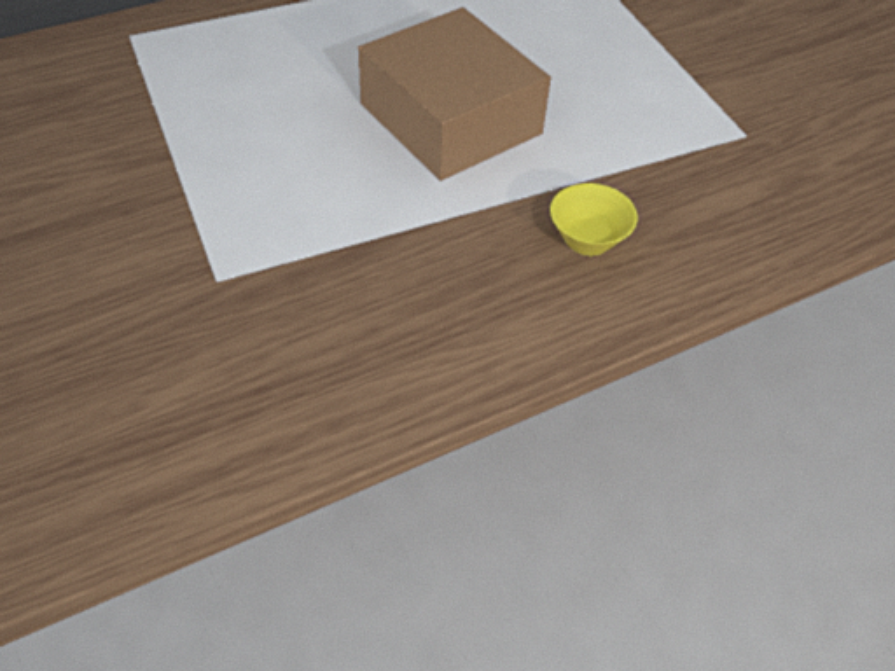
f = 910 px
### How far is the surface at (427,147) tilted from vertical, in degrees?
0

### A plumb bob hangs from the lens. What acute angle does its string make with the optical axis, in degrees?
38

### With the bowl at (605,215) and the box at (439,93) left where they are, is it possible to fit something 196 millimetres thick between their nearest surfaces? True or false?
False

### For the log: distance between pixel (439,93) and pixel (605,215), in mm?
214

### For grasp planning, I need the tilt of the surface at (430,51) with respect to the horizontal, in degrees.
0

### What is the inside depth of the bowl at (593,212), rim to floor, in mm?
32

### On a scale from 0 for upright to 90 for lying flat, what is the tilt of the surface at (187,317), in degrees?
90

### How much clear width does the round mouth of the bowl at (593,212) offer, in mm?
82

